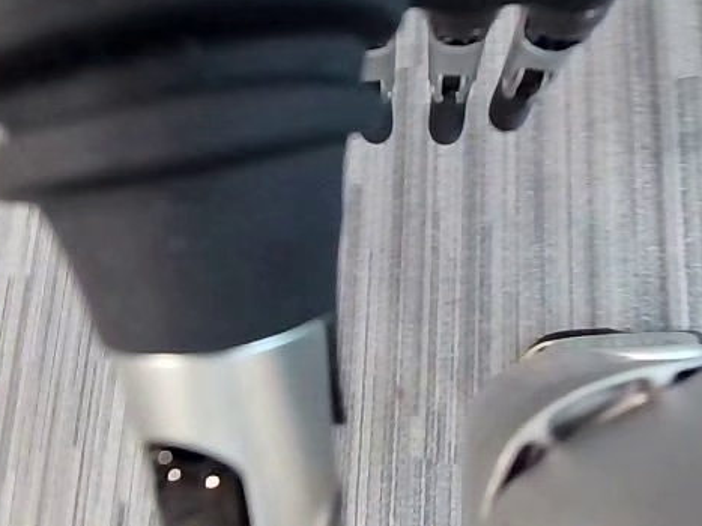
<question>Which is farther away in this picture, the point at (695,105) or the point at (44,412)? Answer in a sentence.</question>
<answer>The more distant is the point at (44,412).</answer>
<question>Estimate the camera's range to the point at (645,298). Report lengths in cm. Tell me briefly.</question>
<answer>Estimated at 50.5 centimetres.</answer>
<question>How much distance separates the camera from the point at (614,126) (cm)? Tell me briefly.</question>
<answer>Somewhere near 54.0 centimetres.</answer>
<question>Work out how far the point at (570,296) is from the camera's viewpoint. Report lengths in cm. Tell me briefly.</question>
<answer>54.0 centimetres.</answer>
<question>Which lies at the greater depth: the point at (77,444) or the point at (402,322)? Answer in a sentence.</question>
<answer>I think the point at (77,444).</answer>
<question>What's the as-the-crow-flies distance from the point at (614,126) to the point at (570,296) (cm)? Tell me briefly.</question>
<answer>~22.1 centimetres</answer>
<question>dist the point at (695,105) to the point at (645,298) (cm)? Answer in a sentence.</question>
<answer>I'd say 23.7 centimetres.</answer>
